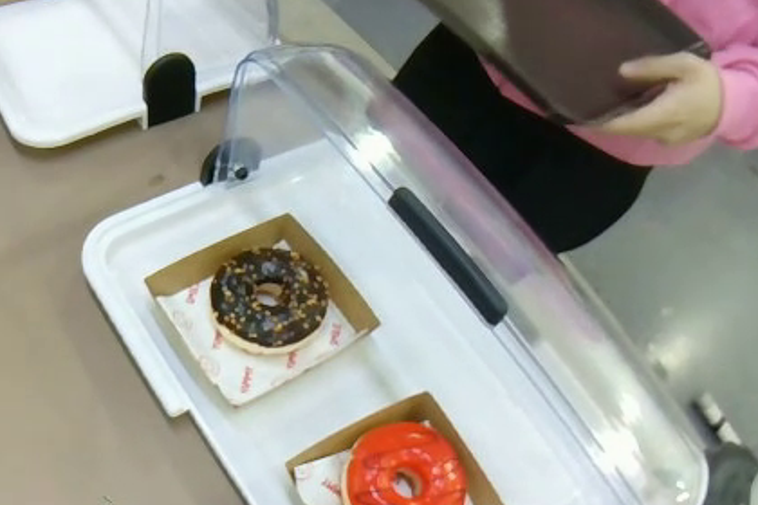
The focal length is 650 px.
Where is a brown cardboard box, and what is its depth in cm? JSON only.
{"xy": [419, 408], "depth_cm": 48.7}
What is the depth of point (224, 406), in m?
0.49
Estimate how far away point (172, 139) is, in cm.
61.1
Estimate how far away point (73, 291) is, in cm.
51.8
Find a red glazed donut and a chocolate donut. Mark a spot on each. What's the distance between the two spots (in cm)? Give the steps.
Red glazed donut: at (406, 449), depth ≈ 45.7 cm
Chocolate donut: at (268, 293), depth ≈ 51.0 cm
Difference in the image plane ≈ 15.3 cm
Depth difference = 51.0 - 45.7 = 5.3 cm
Distance = sqrt(difference in the image plane^2 + depth difference^2) = sqrt(15.3^2 + 5.3^2) = 16.2 cm
